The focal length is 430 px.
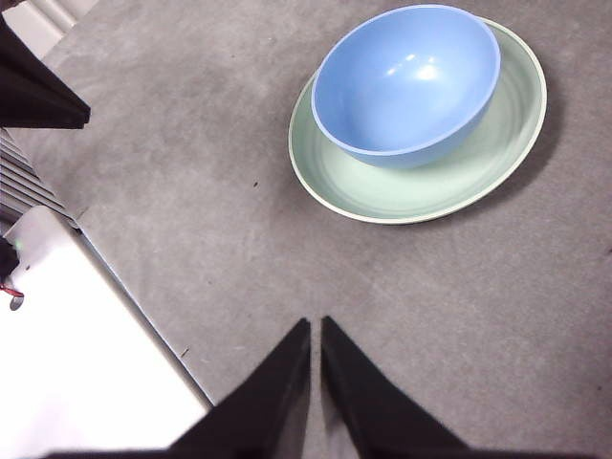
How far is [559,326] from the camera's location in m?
0.262

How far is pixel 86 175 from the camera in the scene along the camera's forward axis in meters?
0.494

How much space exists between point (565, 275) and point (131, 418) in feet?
1.091

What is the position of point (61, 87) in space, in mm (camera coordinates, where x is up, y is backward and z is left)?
(61, -187, 109)

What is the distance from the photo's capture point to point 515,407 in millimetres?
254

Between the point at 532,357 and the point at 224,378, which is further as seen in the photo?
the point at 224,378

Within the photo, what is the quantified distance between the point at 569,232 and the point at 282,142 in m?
0.248

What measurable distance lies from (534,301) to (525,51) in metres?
0.186

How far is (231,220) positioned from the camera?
39.0cm

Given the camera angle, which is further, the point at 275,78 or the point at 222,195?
the point at 275,78

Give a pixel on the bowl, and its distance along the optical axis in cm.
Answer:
[406, 81], 36.6 cm

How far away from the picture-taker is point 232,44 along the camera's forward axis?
1.633 feet

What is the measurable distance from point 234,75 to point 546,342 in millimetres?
391

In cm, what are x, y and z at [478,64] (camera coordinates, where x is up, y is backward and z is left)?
(11.9, -31.6, -12.0)

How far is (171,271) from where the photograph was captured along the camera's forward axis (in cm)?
39.1

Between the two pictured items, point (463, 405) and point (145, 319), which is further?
point (145, 319)

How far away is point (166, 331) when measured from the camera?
0.365 metres

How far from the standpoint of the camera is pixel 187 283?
378 mm
